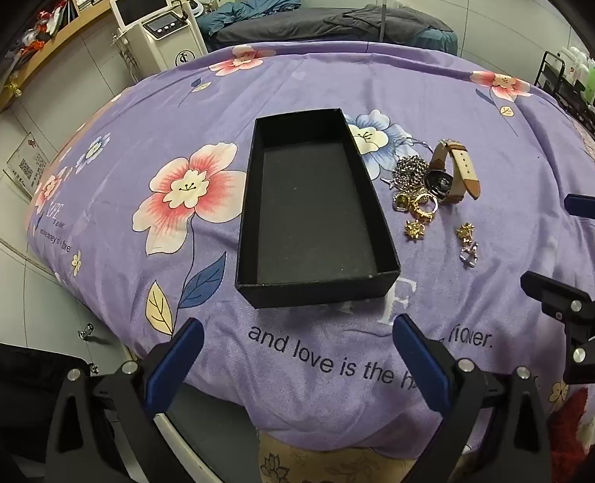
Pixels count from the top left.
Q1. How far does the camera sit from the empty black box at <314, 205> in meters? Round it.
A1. 0.21

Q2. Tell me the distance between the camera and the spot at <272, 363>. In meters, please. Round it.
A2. 0.15

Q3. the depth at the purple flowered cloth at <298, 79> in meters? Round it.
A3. 0.36

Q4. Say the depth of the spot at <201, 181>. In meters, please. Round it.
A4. 0.25

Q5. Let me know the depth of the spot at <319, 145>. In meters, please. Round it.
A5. 0.25

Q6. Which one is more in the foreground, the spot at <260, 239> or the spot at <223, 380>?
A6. spot at <223, 380>

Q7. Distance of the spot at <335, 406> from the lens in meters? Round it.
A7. 0.13

